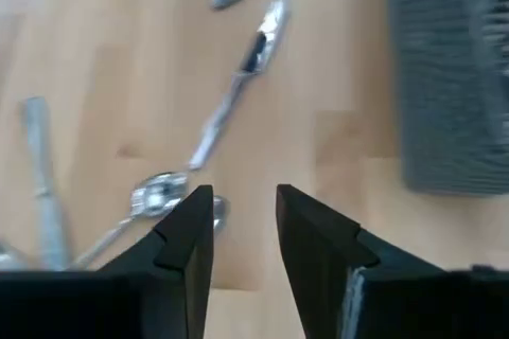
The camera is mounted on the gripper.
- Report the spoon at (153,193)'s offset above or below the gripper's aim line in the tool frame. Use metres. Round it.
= down: 0.10
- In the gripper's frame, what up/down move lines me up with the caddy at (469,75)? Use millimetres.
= up: 20
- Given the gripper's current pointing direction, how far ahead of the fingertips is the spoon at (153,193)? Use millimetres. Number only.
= 187
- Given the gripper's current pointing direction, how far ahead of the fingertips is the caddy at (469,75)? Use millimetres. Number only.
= 136
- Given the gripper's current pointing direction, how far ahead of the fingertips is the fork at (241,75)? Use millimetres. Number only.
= 269
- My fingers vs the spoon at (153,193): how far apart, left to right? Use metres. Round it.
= left: 0.07
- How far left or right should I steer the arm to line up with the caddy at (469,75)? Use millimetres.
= right: 161
